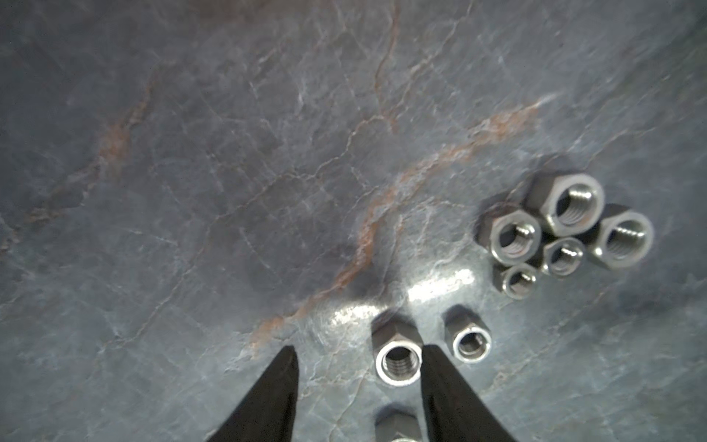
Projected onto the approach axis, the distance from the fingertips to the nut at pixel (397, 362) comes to 1.8 centimetres.
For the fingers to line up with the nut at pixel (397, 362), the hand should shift 2.0 centimetres right.
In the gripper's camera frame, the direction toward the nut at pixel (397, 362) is down.
